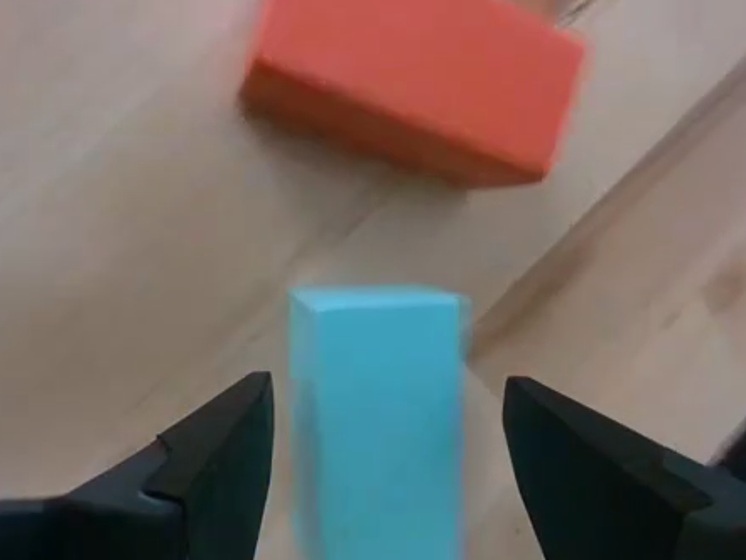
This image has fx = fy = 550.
Prompt: The red block @ <414, 85> vs. the cyan block @ <378, 429> — which is nearer the gripper?
Response: the cyan block

